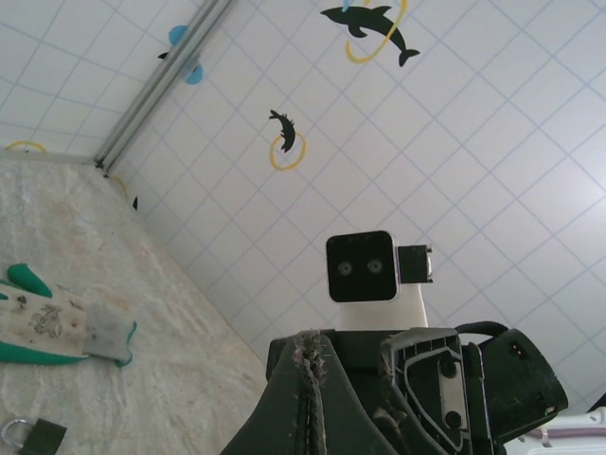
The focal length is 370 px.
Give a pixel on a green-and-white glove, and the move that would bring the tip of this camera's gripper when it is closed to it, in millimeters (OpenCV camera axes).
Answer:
(57,322), offset (-287, 76, 333)

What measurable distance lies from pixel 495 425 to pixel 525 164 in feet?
1.68

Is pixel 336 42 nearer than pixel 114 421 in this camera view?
No

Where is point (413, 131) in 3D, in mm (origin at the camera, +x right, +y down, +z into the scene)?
(197, -173, 655)

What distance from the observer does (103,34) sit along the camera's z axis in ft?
1.98

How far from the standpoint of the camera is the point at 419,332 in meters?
0.15

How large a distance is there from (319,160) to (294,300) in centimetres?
27.8

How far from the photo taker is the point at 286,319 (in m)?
0.75

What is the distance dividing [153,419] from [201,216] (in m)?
0.42

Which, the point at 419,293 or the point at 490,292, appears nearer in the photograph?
the point at 419,293

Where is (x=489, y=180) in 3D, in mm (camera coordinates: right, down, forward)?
(319, -83, 630)

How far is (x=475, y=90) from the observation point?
62.2 cm

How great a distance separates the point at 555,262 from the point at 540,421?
1.564 ft

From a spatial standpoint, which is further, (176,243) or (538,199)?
(176,243)

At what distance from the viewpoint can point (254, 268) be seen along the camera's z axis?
0.76m

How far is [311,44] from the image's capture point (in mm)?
687

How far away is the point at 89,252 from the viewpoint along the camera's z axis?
0.57 meters

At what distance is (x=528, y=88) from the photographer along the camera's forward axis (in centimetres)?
60.1

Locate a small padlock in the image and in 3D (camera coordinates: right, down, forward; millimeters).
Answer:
(31, 436), at (-251, 192, 341)
